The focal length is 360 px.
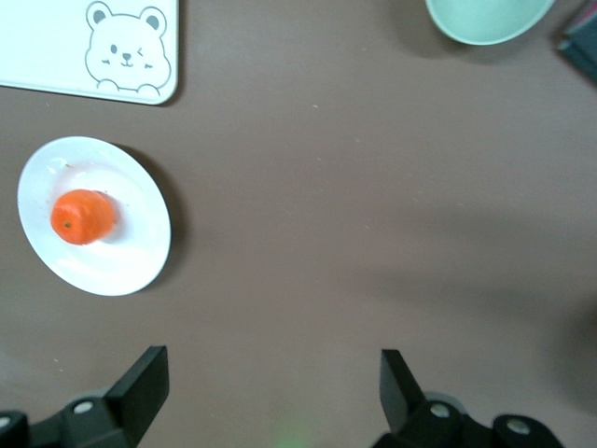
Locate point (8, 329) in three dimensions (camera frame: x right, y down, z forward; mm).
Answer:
(-502, 178, 615)

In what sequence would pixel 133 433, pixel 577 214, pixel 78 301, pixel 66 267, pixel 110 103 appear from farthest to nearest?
1. pixel 78 301
2. pixel 66 267
3. pixel 110 103
4. pixel 577 214
5. pixel 133 433

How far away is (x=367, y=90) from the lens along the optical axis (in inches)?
16.61

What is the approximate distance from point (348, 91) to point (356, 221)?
0.525 ft

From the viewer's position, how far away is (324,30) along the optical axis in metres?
0.410

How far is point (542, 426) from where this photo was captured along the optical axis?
97 mm

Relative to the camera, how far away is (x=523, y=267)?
1.494ft

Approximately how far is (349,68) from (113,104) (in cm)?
31.0

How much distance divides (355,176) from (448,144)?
115 mm

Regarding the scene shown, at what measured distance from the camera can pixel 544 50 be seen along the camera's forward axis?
0.385m

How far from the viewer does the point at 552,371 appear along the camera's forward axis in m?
0.490

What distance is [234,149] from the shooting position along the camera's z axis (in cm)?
46.7

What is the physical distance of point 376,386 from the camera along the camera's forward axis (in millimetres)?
538

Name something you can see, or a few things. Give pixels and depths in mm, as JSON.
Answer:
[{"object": "plate", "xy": [126, 266], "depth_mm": 525}]

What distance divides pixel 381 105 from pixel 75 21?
393 mm

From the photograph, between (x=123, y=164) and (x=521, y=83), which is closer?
(x=521, y=83)

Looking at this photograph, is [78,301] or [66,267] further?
[78,301]

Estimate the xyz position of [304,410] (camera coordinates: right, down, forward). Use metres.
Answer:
(0.006, 0.294, 0.571)
